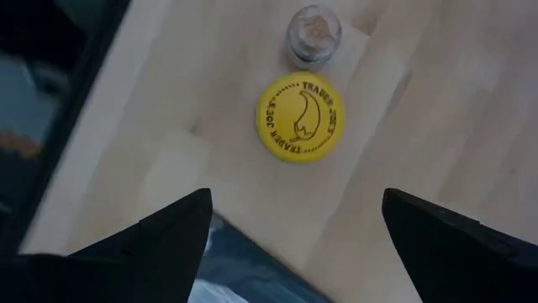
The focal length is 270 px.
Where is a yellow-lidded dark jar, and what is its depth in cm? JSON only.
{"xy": [300, 116], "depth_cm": 14.6}
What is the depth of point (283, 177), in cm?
26.0
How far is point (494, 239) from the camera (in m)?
0.064
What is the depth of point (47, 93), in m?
0.245
